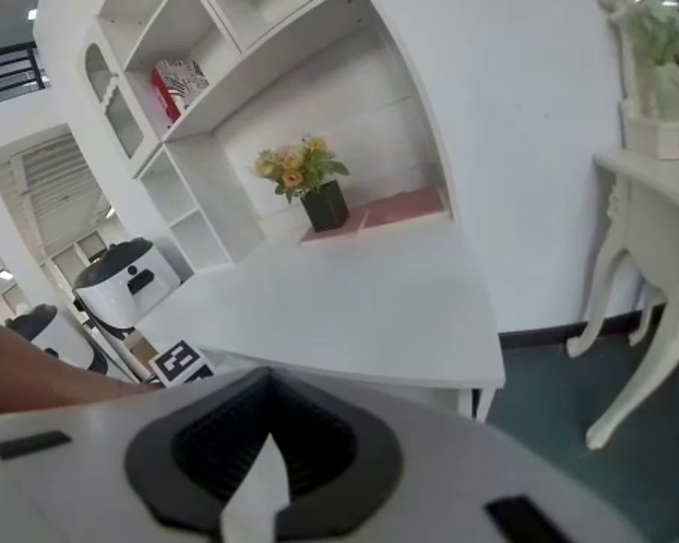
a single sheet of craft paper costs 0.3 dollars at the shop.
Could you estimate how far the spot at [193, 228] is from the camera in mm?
About 869 millimetres.
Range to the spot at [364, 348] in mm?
About 306 millimetres.
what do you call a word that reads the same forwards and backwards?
a palindrome
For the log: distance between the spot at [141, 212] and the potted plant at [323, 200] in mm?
About 1384 millimetres.
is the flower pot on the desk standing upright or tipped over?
it's standing upright.
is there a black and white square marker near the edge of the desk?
yes, there is
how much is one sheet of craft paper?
0.3 dollars
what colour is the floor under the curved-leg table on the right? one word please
green
